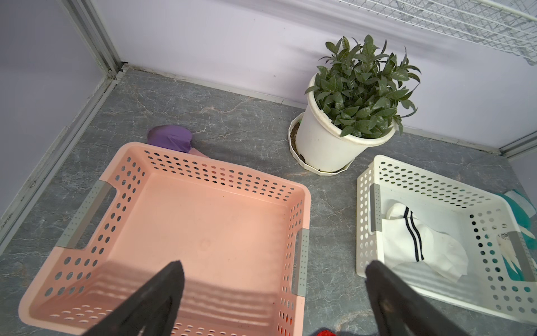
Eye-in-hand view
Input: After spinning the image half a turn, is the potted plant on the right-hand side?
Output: No.
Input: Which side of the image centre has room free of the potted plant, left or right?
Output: Left.
